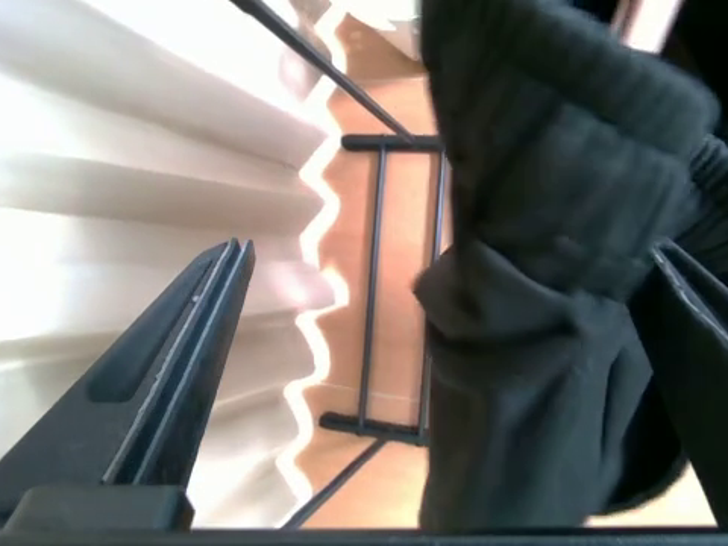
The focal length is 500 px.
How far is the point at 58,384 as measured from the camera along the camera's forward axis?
75.1cm

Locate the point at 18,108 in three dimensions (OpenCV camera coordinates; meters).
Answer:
(-0.435, -0.208, 0.651)

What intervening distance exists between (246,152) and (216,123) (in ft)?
0.485

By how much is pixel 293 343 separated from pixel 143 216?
1.895 ft

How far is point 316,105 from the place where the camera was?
1423 mm

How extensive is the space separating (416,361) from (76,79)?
3.156 feet

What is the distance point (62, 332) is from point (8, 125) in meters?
0.273

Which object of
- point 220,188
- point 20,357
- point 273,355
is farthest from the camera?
point 273,355

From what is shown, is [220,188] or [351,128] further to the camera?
[351,128]

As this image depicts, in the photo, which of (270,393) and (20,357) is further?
(270,393)

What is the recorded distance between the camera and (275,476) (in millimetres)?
1402

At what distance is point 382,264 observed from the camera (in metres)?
1.366

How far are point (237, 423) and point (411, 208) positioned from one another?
696 millimetres

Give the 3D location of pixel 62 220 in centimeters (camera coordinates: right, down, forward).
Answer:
(-46.1, -8.0, 78.7)

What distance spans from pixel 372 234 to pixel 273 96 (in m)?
0.438

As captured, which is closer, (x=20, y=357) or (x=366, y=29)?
(x=20, y=357)

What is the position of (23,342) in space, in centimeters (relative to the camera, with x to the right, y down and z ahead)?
(-43.4, 8.8, 65.8)

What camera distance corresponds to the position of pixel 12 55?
0.646 metres

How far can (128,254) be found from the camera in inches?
34.60

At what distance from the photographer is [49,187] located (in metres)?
0.731

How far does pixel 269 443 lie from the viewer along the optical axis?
132.2 centimetres

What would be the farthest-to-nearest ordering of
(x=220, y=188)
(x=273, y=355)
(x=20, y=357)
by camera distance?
1. (x=273, y=355)
2. (x=220, y=188)
3. (x=20, y=357)

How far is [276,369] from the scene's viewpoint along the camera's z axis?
1.278m
